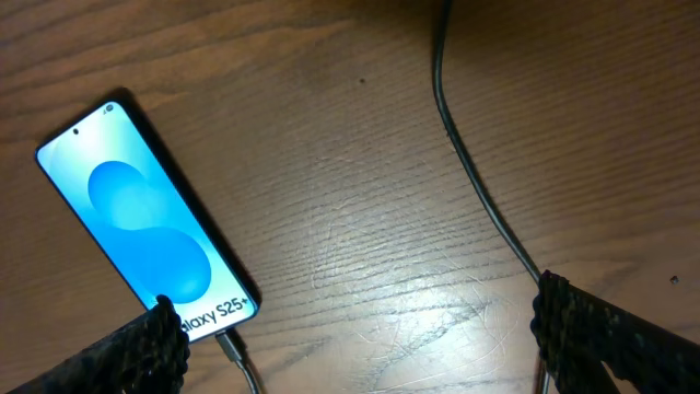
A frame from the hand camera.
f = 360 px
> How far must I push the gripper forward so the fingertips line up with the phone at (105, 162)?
Around 0.125 m to go.
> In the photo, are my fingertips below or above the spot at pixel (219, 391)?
The fingertips appear above the spot at pixel (219, 391) in the photo.
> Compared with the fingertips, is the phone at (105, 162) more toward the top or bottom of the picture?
The phone at (105, 162) is closer to the top edge than the fingertips.
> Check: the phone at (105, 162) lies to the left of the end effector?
yes
